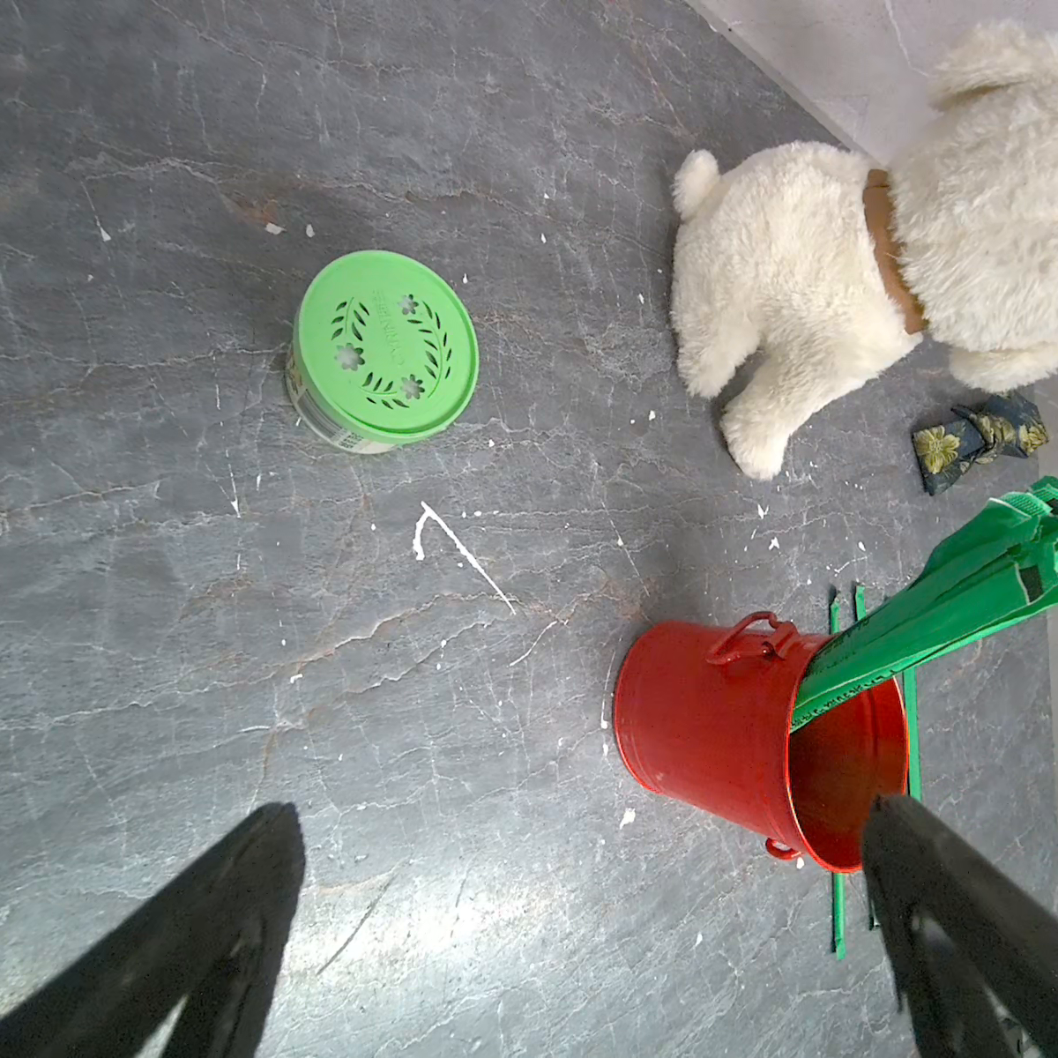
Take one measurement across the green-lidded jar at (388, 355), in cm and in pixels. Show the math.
True size: about 6.9 cm
Endpoints: (291, 339), (479, 370)
Size in the image = sqrt((479 - 291)^2 + (370 - 339)^2) = 191 px
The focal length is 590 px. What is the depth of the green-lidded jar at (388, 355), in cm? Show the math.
Depth = focal length * true size / size in the image = 590 * 6.9 / 191 = 21.3 cm
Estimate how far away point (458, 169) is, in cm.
30.1
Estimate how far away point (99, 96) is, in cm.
21.9
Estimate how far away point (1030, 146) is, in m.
0.252
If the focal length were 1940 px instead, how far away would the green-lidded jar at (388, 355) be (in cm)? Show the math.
Depth = focal length * true size / size in the image = 1940 * 6.9 / 191 = 70.1 cm
